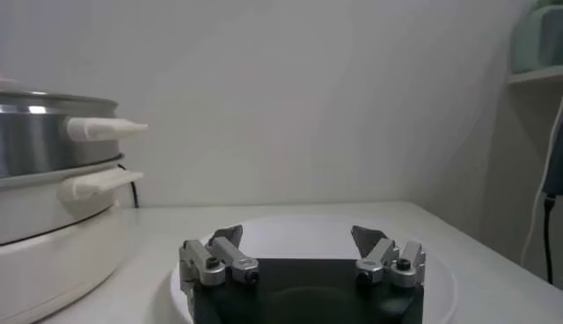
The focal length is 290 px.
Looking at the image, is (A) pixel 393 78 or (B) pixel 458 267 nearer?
(B) pixel 458 267

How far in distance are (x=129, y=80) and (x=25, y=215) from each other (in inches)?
17.45

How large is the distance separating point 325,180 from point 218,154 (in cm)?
25.0

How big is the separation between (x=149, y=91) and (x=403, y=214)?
0.599 metres

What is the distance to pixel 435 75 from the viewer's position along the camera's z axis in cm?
63.3

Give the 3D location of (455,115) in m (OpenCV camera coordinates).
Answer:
(0.388, -0.108, 0.651)

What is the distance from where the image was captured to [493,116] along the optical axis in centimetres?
65.4

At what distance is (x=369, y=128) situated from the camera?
2.131 ft

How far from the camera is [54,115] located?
0.271 metres

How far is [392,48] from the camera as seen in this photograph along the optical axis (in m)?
0.620

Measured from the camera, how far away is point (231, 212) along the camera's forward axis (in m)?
0.616

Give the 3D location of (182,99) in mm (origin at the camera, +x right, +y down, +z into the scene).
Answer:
(-224, -139, 630)

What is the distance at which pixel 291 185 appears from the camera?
66.6 cm

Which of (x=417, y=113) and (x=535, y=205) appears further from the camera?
(x=417, y=113)

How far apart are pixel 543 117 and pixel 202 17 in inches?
31.31

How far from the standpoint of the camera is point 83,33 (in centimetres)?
60.6

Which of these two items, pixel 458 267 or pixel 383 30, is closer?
pixel 458 267

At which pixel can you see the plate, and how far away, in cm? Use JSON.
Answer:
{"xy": [440, 263], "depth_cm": 32.9}
